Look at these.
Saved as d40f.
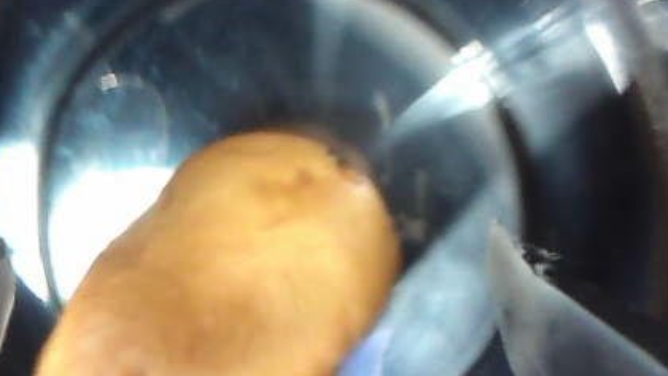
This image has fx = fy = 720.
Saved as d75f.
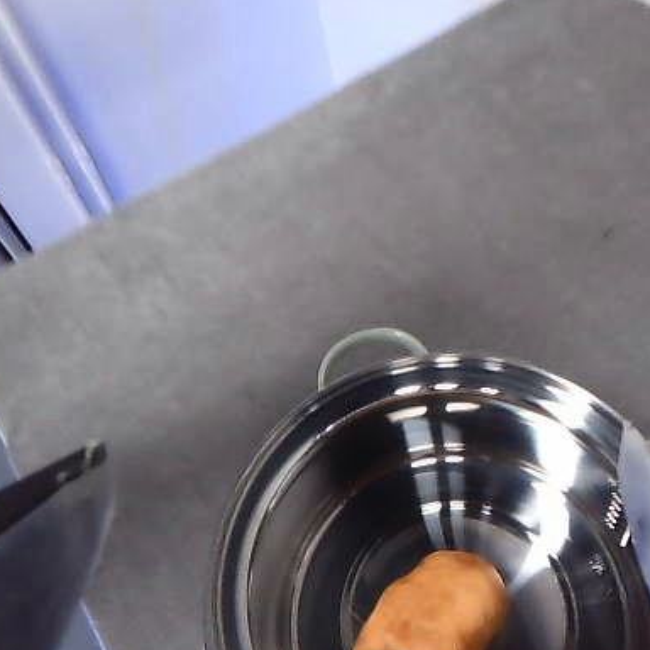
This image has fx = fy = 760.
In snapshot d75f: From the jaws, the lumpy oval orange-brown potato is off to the right as seen in the photo.
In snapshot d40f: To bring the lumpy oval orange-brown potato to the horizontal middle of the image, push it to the right.
